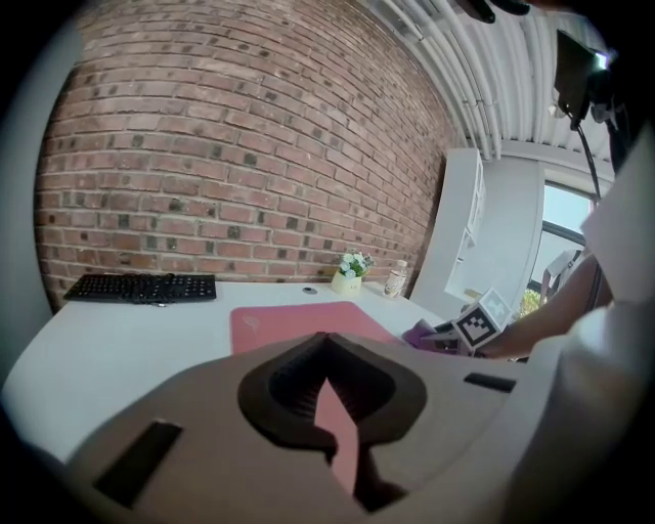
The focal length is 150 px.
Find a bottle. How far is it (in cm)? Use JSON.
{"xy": [394, 285], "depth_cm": 64.6}
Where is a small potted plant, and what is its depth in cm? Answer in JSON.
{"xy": [355, 264], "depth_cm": 56.6}
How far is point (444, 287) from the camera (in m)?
1.033
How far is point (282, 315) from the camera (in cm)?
38.4
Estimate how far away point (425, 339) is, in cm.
29.3
